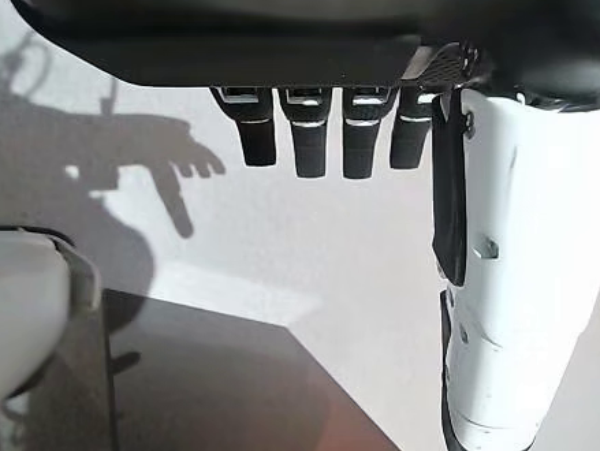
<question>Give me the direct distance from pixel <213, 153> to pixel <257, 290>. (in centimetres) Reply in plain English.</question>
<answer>Approximately 23.2 cm.</answer>
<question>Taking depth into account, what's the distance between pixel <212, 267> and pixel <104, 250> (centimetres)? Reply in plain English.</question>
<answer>Straight line: 15.1 cm.</answer>
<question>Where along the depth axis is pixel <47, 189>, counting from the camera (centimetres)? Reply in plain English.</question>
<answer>The camera is 59.6 cm from pixel <47, 189>.</answer>
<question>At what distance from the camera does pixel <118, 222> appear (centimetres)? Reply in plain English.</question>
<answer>That's 63.7 cm.</answer>
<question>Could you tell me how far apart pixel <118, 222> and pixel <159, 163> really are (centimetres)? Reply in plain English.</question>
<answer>Just about 9.8 cm.</answer>
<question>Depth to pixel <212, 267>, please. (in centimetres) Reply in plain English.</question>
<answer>Somewhere near 70.4 cm.</answer>
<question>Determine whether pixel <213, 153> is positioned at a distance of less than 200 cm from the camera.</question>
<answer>Yes</answer>
